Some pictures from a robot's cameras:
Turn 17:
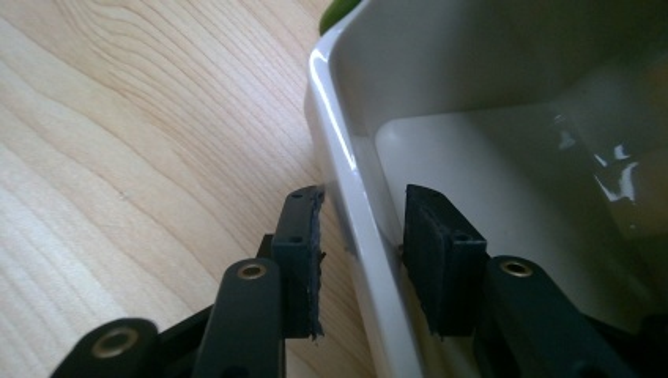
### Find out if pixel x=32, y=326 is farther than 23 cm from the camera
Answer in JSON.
{"answer": false}

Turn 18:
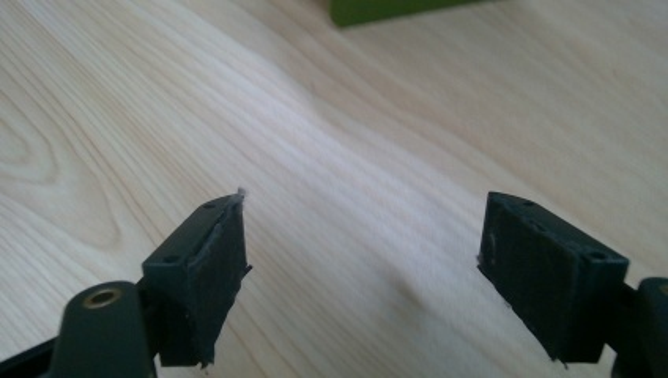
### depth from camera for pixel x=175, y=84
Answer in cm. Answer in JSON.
{"answer_cm": 15.9}

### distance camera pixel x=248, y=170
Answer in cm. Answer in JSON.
{"answer_cm": 14.4}

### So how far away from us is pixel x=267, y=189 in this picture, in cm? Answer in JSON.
{"answer_cm": 14.2}

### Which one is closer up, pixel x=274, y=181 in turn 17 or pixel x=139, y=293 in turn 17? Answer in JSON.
{"answer": "pixel x=139, y=293 in turn 17"}

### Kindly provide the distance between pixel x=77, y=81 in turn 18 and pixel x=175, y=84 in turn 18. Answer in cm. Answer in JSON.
{"answer_cm": 4.2}

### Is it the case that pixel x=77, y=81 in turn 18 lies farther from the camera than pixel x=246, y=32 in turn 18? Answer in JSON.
{"answer": false}

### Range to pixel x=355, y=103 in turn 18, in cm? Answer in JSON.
{"answer_cm": 16.7}

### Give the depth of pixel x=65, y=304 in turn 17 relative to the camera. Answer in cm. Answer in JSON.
{"answer_cm": 12.0}

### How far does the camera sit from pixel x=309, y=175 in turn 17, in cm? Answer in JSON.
{"answer_cm": 15.5}

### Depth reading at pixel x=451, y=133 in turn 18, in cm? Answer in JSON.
{"answer_cm": 16.7}

